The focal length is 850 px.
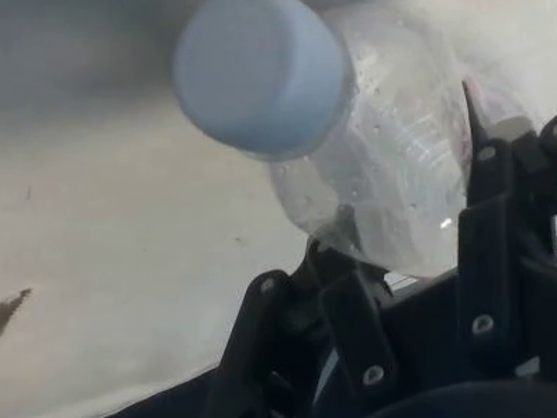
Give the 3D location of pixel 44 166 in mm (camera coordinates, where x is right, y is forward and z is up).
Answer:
(-72, 269, 13)

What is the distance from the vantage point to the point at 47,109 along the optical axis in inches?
9.25

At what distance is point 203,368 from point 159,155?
52.2cm

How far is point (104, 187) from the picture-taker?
0.301 metres

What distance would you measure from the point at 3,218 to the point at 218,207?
0.095 meters

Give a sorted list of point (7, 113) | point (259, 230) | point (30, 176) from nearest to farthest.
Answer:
point (7, 113) → point (30, 176) → point (259, 230)

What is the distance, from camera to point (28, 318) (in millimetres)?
425

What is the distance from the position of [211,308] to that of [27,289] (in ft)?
0.613

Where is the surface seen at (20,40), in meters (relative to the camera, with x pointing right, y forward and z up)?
(-0.058, 0.201, 0.038)

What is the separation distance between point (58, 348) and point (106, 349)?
0.056 metres

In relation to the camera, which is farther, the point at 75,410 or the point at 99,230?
the point at 75,410

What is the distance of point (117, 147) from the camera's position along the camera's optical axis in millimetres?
272

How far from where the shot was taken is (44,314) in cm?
43.0

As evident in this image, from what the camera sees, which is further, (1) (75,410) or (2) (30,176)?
(1) (75,410)

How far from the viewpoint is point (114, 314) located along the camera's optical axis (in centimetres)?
47.9

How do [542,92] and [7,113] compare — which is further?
[542,92]

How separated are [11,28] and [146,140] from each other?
0.271ft

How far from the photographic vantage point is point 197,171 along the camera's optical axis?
0.315 m

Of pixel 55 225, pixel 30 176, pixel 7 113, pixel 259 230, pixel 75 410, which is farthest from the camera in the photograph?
pixel 75 410

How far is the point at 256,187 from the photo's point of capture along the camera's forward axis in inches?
14.04

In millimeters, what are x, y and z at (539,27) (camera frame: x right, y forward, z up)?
(89, 295, 62)

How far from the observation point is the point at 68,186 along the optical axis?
0.288 m
